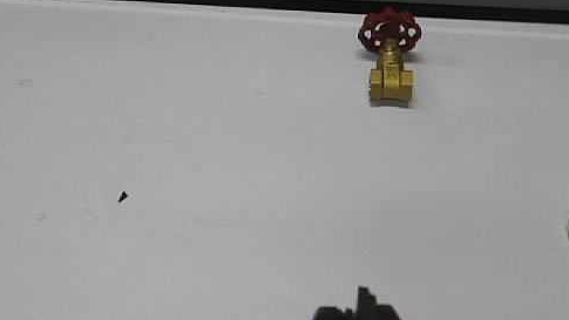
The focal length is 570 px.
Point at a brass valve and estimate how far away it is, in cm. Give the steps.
Pixel: (390, 32)
Edges: (387, 99), (390, 8)
Apparent size = √((390 - 387)² + (99 - 8)²) = 91 px
True size ≈ 7.4 cm
Depth = focal length · true size / apparent size = 570 · 7.4 / 91 = 46.4 cm
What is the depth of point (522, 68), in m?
0.507
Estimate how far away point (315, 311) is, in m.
0.351
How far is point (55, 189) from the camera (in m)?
0.396
